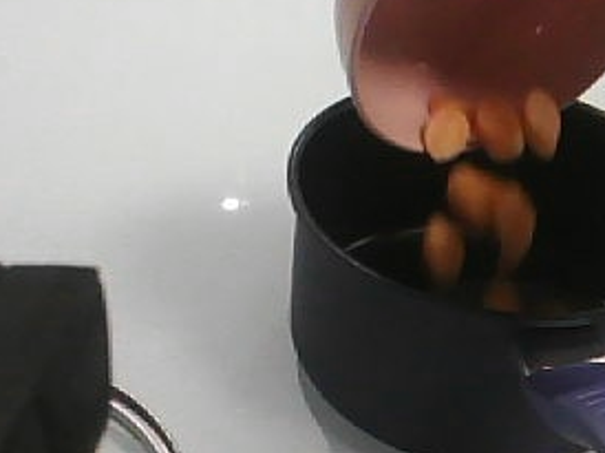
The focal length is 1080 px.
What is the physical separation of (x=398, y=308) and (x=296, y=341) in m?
0.10

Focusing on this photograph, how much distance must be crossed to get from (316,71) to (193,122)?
0.329 ft

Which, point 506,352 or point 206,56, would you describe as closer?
point 506,352

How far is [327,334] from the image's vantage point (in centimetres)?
43.0

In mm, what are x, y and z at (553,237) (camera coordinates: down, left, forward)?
(6, -119, 512)

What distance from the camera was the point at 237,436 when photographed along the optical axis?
1.447 feet

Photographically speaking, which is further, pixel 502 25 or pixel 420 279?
pixel 420 279

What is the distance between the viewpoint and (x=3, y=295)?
10.5cm

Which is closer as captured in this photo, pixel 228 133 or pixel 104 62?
pixel 228 133

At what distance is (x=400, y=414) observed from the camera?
1.371 ft

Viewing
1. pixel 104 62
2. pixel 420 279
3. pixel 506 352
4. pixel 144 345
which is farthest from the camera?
pixel 104 62

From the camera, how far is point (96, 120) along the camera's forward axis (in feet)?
2.04

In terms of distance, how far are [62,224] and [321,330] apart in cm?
17.1

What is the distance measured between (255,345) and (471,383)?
11.9 cm

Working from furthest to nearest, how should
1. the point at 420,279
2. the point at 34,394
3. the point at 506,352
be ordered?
the point at 420,279 → the point at 506,352 → the point at 34,394

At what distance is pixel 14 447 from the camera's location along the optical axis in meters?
0.09

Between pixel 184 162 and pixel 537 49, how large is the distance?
0.23 meters

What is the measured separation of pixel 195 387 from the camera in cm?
46.1

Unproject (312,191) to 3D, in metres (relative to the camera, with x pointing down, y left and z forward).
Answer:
(-0.015, -0.004, 0.474)

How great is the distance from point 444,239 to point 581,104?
0.11 metres

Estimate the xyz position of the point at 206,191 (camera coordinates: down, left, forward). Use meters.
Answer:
(-0.019, 0.050, 0.572)

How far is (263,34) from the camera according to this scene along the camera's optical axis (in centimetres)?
72.4

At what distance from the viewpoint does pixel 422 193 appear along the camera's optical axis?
20.73 inches
